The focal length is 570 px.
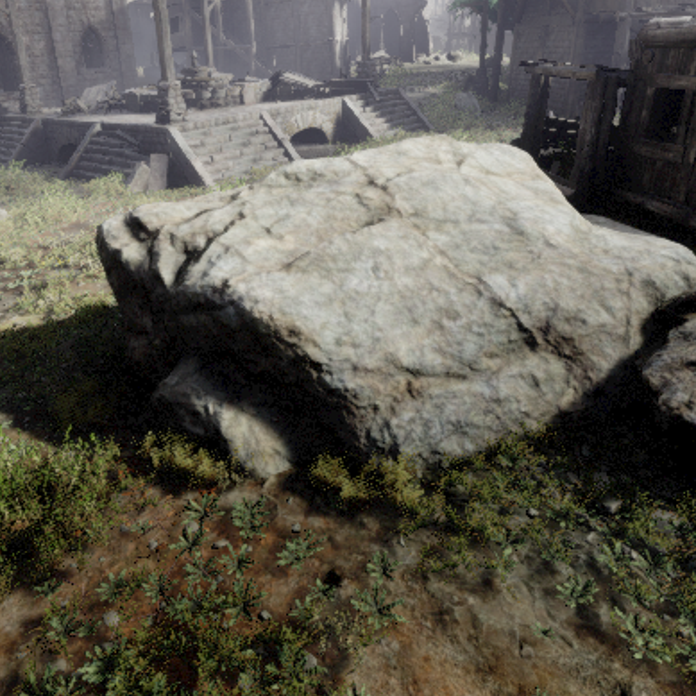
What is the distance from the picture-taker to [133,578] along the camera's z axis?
13.6ft

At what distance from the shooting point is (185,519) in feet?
15.6

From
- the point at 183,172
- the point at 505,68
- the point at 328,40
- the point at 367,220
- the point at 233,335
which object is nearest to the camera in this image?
the point at 233,335

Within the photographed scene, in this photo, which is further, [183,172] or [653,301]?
[183,172]

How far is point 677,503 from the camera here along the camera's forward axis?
5100 millimetres

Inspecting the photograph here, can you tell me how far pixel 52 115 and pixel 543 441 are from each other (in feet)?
74.8

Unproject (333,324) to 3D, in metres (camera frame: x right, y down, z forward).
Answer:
(-0.15, -0.24, 5.27)

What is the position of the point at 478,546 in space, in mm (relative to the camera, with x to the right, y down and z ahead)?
(908, 1399, 4649)

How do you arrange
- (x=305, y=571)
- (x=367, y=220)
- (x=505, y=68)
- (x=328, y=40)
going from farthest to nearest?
1. (x=505, y=68)
2. (x=328, y=40)
3. (x=367, y=220)
4. (x=305, y=571)

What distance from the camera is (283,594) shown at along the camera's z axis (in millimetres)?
4210

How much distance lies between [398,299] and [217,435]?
210 cm

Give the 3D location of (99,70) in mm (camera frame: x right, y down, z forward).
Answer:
(-18087, -20216, 37230)

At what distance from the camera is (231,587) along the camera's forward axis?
423cm

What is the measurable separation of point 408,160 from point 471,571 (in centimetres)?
476

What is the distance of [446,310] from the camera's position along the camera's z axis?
5.74 m

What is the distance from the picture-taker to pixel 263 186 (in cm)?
654

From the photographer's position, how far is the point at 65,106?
68.4 feet

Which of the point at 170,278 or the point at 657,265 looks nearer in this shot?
the point at 170,278

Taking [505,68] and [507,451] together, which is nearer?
[507,451]

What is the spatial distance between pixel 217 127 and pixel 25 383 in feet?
39.5

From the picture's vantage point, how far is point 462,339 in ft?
18.6

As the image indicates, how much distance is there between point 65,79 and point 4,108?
18.4ft

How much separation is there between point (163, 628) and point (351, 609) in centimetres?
124
